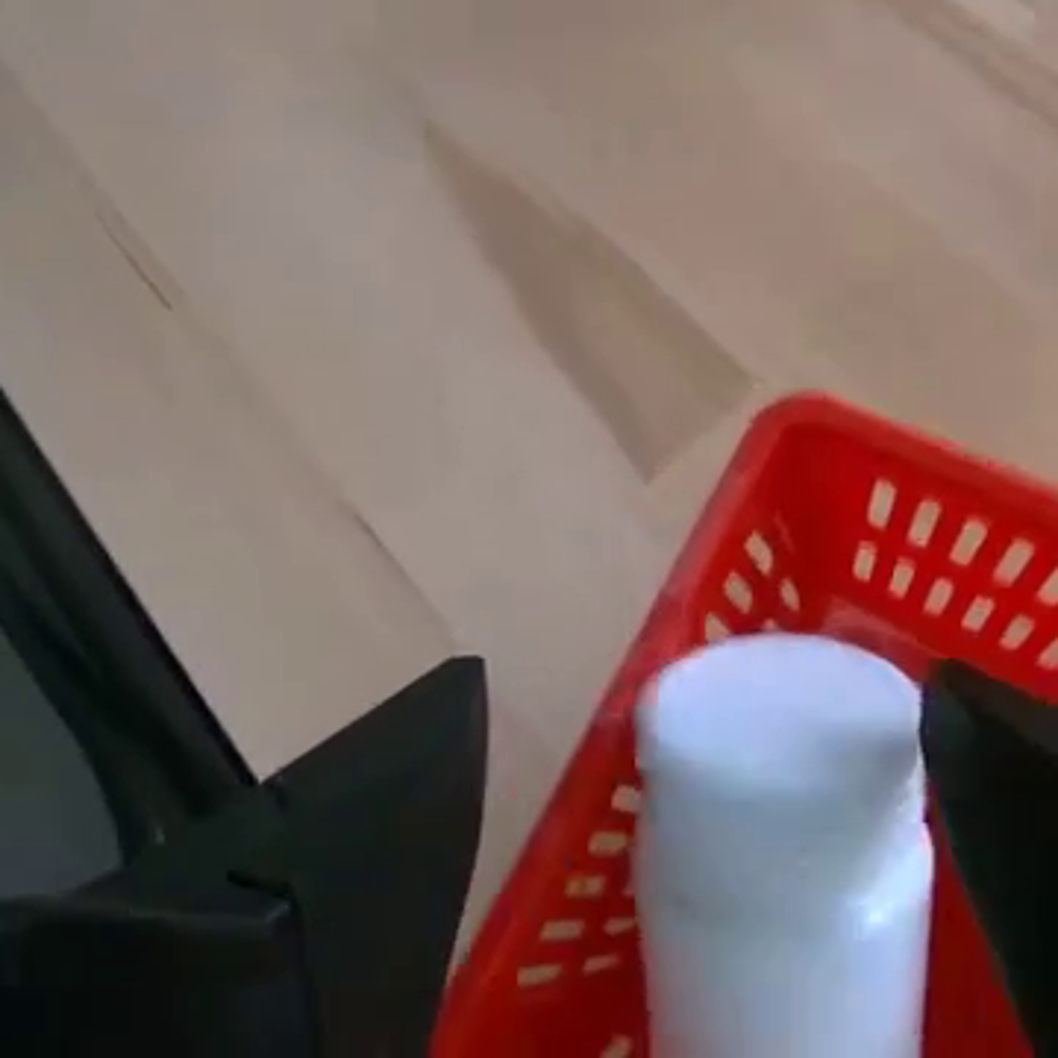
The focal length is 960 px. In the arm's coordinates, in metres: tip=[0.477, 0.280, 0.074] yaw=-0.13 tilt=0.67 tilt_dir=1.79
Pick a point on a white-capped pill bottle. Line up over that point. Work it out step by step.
White-capped pill bottle: pixel (783, 771)
Going straight down, the gripper lands at: (732, 699)
Offset right in the image ≈ 0.006 m
Offset up in the image ≈ -0.008 m
Image right, in the arm's axes = (cos(yaw), sin(yaw)) = (cos(-0.13), sin(-0.13)) = (0.992, -0.130)
Image up, in the arm's axes = (-sin(yaw), cos(yaw)) = (0.130, 0.992)
Move = offset right × image right + offset up × image up = 0.006 × (0.992, -0.130) + (-0.008) × (0.130, 0.992) = (0.005, -0.009) m
Goal = tip + move = (0.477, 0.280) + (0.005, -0.009) = (0.482, 0.271) m
Length of the move = √(0.005² + (-0.009)²) = 0.010 m
Already lined up (within 0.02 m)? 0.010 < 0.02, so yes
